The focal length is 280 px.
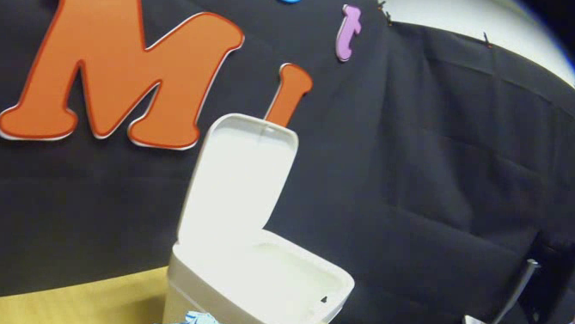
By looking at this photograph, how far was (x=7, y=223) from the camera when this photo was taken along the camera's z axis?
0.265 meters

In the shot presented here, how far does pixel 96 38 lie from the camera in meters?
0.298

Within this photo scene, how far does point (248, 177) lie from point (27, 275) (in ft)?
1.559

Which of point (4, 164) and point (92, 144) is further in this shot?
point (92, 144)

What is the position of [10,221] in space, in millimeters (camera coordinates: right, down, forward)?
(-447, 85, 271)

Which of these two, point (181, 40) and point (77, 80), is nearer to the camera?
point (77, 80)

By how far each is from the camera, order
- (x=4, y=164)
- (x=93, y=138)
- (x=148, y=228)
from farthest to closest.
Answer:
(x=148, y=228), (x=93, y=138), (x=4, y=164)

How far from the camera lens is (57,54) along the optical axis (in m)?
0.258

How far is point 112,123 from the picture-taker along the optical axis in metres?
0.369

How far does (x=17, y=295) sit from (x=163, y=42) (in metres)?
0.613

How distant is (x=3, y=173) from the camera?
0.246 m

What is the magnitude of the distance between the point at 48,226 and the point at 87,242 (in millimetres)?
97

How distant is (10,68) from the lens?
210mm

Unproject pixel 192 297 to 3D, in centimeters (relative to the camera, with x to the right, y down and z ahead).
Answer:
(-10.0, 17.1, 25.7)

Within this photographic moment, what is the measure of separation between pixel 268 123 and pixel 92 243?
43.2 centimetres

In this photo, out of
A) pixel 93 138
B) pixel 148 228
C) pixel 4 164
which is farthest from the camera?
pixel 148 228

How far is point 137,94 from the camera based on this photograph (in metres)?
0.389

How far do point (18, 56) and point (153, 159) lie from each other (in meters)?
0.330

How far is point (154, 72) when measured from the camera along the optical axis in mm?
399

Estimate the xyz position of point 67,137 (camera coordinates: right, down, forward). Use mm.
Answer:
(-326, -62, 324)

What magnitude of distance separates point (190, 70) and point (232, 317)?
0.446 metres

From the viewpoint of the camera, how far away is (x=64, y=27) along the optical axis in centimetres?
24.9

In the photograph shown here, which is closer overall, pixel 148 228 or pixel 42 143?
pixel 42 143
